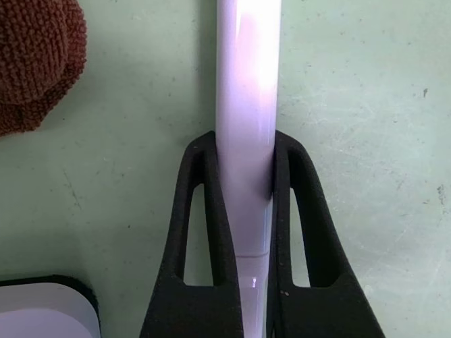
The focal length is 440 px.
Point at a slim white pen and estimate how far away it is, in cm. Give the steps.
Position in the image: (246, 57)
Opposite edges: (216, 136), (274, 138)
Size in pixels = √((274 − 216)² + (138 − 136)²) = 58 px
Physical size ≈ 1.3 cm
Depth = focal length × physical size ÷ size in pixels = 440 × 1.3 ÷ 58 = 9.9 cm
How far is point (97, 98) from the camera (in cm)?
10.9
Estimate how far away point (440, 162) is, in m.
0.121
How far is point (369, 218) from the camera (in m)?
0.124
